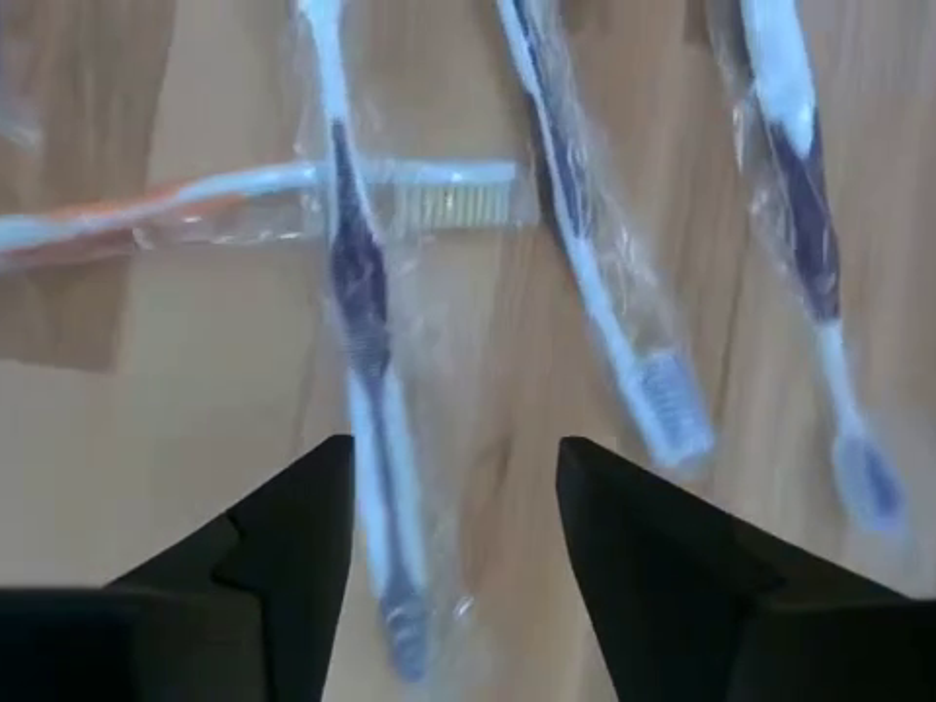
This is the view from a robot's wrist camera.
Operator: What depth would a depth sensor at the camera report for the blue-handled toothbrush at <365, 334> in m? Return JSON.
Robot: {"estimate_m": 0.15}
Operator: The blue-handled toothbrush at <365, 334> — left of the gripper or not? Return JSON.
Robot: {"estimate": true}
